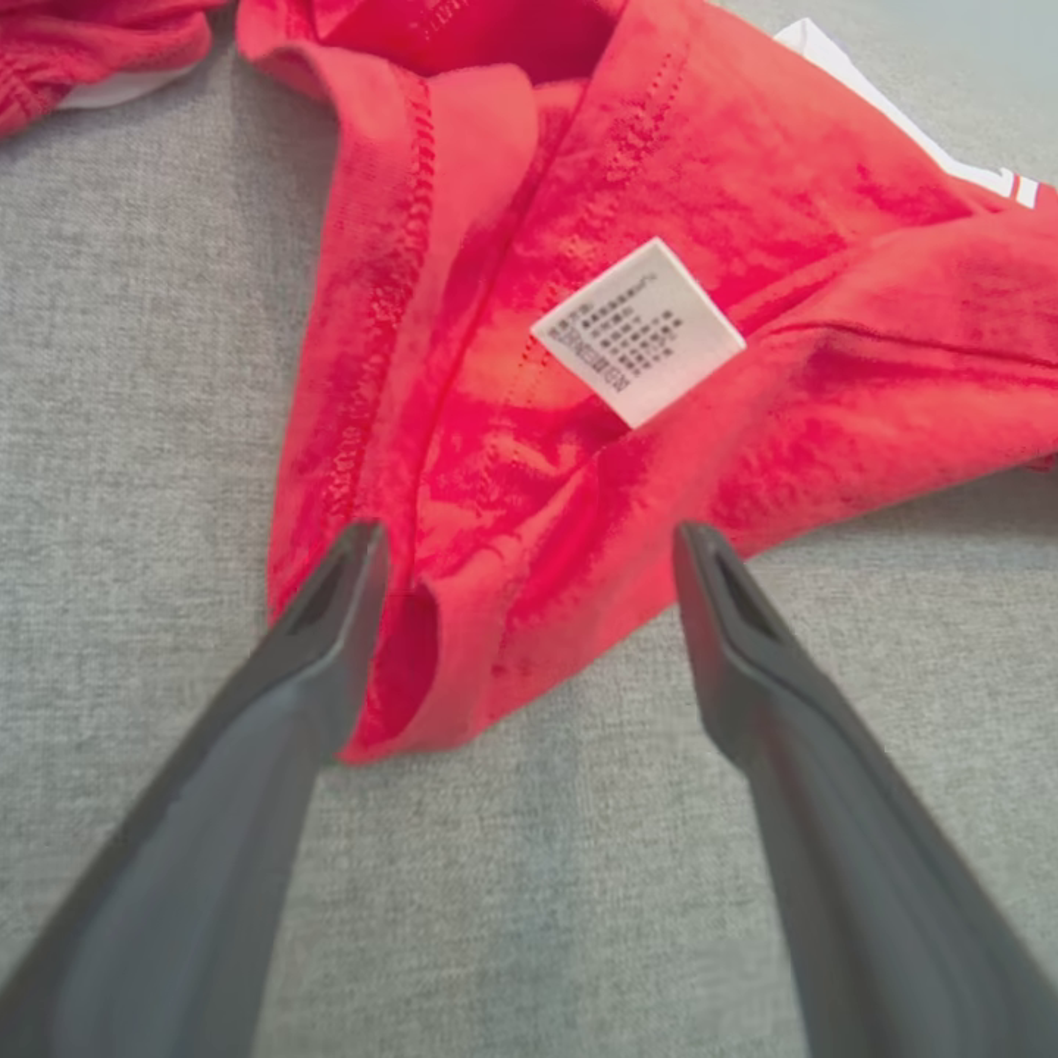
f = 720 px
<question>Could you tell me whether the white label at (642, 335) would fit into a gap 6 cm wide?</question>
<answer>Yes.</answer>
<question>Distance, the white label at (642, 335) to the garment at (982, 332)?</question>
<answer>Approx. 7.7 cm.</answer>
